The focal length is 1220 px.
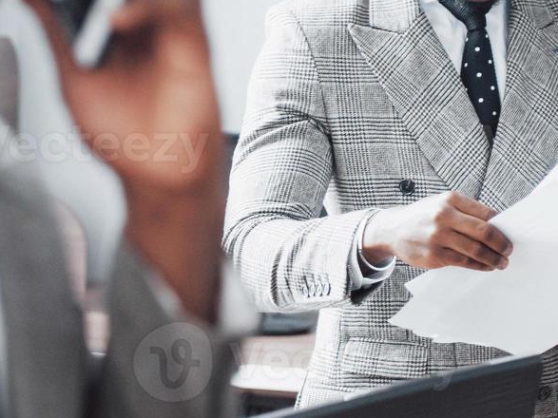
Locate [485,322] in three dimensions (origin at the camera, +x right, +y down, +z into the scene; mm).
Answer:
(232, 127, 1387)

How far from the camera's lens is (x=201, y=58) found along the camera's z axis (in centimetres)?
52

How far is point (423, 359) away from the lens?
1501mm

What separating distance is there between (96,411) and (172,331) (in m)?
0.05

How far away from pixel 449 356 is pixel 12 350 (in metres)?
1.08

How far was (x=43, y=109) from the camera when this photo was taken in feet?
1.66

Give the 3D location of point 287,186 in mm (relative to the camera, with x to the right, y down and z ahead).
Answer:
(10, -27, 1481)

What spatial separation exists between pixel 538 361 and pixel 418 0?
0.71 m

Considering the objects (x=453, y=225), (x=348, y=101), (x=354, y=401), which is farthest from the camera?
(x=348, y=101)

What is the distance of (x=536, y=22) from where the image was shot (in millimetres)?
1611

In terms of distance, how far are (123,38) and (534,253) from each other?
3.04 feet

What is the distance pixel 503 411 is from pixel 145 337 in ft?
1.65

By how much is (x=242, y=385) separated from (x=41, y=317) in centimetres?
214

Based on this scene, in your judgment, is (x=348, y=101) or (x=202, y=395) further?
(x=348, y=101)

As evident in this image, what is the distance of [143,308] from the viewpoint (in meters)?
0.51

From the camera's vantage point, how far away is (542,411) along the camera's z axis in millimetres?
1539

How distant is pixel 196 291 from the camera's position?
52cm

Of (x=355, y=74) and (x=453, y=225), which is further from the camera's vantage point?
(x=355, y=74)

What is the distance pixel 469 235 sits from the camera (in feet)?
4.33

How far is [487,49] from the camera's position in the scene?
1.62m

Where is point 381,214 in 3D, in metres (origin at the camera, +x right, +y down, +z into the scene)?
(0.12, 0.01, 1.38)

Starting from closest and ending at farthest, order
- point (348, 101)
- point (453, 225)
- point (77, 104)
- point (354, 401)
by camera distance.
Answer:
point (77, 104), point (354, 401), point (453, 225), point (348, 101)

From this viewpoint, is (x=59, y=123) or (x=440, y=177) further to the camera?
(x=440, y=177)
